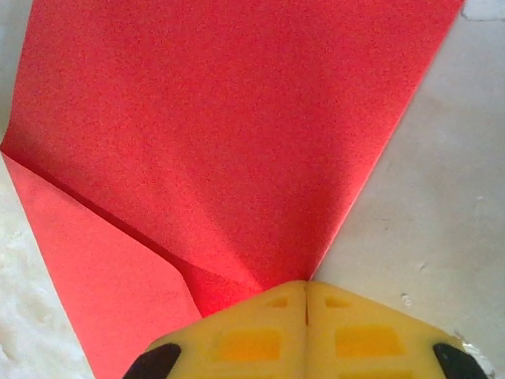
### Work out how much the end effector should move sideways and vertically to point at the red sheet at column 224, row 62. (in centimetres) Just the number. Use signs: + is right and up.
-1.8, +5.2

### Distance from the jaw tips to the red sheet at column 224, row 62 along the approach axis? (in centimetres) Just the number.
2.1

